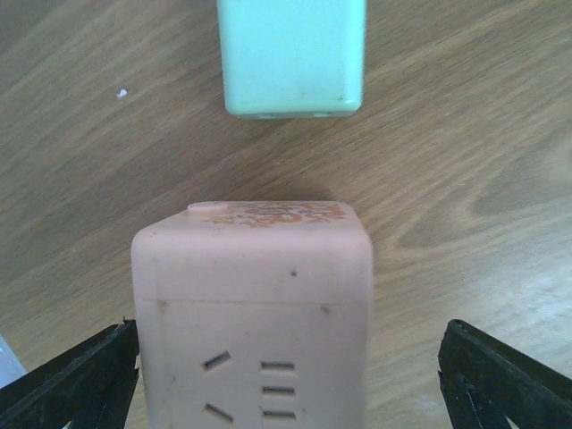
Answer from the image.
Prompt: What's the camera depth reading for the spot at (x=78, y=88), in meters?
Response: 0.130

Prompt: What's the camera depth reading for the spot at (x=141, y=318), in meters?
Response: 0.081

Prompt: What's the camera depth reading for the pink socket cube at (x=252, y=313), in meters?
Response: 0.077

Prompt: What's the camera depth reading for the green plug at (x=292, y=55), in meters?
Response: 0.096

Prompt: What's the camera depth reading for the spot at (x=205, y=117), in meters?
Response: 0.127

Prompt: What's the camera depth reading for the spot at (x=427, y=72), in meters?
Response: 0.118

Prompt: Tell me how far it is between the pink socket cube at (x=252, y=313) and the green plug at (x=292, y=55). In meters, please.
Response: 0.069

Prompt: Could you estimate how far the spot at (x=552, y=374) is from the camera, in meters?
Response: 0.068

